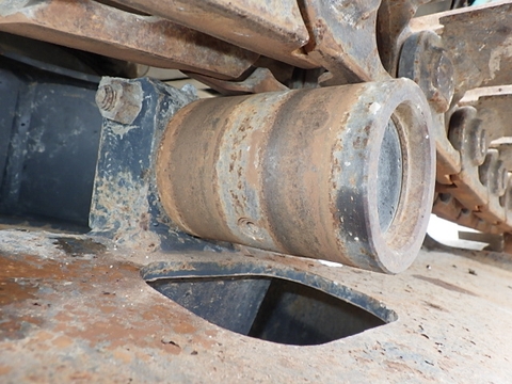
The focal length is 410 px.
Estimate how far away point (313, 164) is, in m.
0.243
